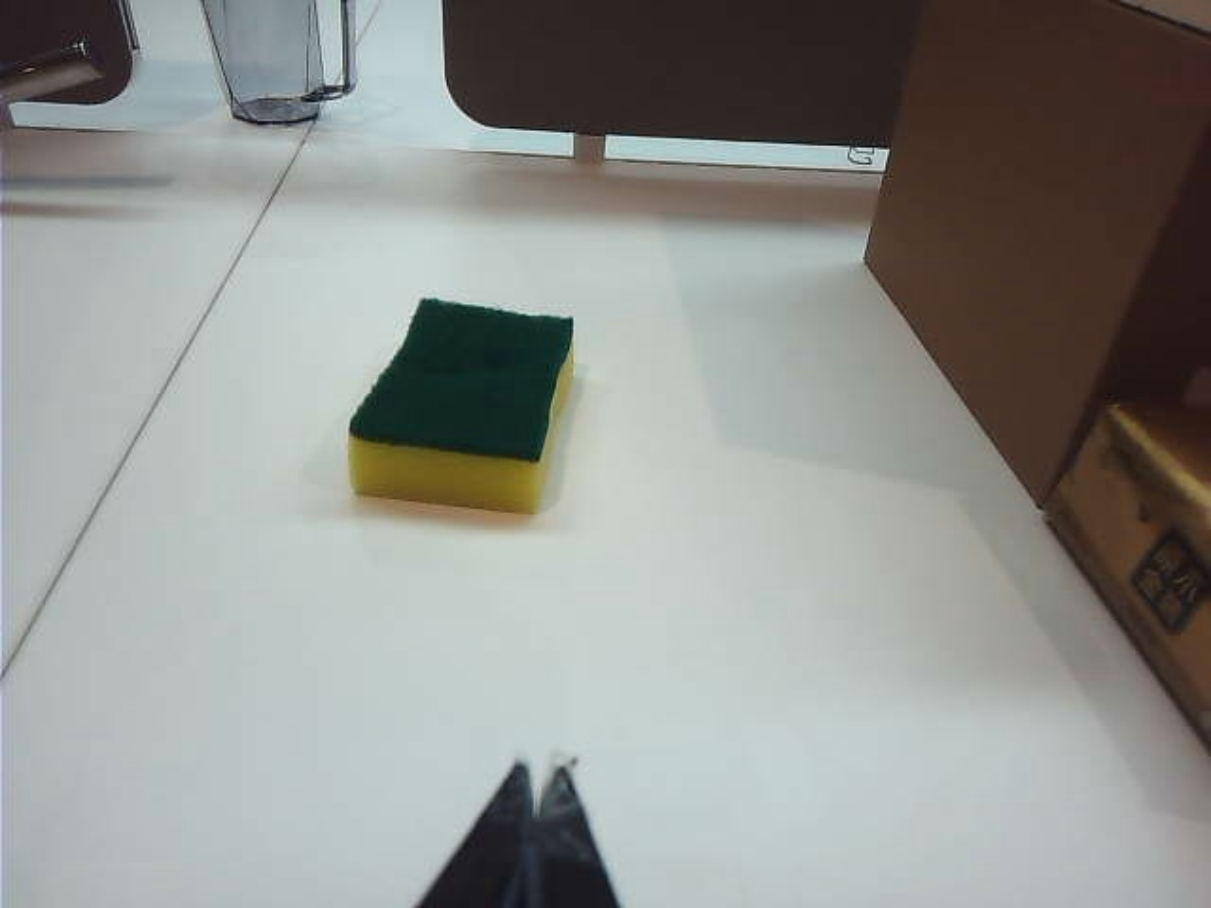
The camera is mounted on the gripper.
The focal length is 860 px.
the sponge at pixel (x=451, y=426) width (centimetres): 7.0
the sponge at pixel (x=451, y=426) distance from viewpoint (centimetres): 31.4
